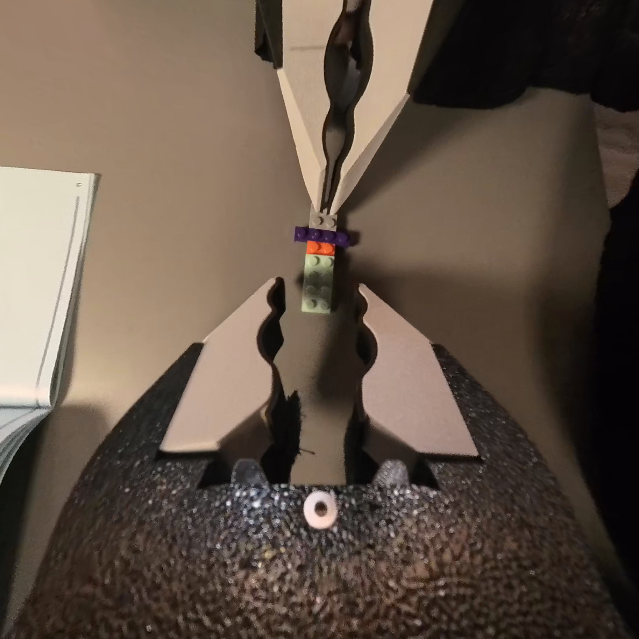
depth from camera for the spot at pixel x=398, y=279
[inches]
6.7 inches
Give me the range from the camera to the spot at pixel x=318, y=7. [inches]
4.3 inches
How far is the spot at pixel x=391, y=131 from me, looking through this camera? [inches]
7.3 inches
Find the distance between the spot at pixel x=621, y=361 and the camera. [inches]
6.3 inches
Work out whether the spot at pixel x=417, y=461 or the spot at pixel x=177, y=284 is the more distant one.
the spot at pixel x=177, y=284
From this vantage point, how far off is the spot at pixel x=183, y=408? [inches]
2.8 inches
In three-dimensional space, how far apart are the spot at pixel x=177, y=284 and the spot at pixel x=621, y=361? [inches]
10.0 inches
